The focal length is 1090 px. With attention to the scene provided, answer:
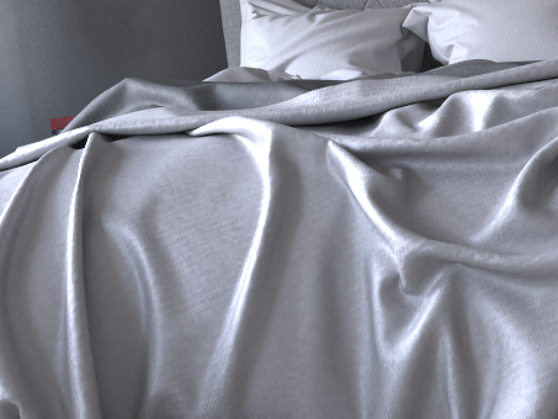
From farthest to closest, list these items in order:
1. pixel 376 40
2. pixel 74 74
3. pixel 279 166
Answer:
pixel 74 74 > pixel 376 40 > pixel 279 166

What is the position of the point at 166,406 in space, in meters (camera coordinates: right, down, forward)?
(-0.20, 0.36, 2.02)

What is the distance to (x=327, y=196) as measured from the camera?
210 centimetres

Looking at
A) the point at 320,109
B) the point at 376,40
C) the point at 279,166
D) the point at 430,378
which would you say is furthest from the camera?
the point at 376,40

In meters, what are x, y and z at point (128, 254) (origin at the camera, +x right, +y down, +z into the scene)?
(-0.29, 0.09, 2.13)

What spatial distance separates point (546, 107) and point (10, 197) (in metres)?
1.12

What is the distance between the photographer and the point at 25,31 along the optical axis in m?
5.08

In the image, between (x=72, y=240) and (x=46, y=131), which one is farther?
(x=46, y=131)

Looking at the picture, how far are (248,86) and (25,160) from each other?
0.55m

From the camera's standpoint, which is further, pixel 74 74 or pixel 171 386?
pixel 74 74

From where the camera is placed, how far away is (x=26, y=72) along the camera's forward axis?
5.11 meters

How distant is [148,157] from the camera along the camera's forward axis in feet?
7.74

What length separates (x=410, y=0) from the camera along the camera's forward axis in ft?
14.7

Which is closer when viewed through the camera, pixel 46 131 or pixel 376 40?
pixel 376 40

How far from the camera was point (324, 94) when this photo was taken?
252cm

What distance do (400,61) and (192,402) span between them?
8.60 ft

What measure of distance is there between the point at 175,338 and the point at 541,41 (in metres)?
2.25

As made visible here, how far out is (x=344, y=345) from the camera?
2.00 m

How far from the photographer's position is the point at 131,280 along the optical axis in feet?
6.94

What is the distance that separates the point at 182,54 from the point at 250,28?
0.71 meters

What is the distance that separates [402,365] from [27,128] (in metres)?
3.59

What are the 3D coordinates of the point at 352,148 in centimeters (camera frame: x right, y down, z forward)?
(14, -12, 210)

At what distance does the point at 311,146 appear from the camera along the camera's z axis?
6.96ft
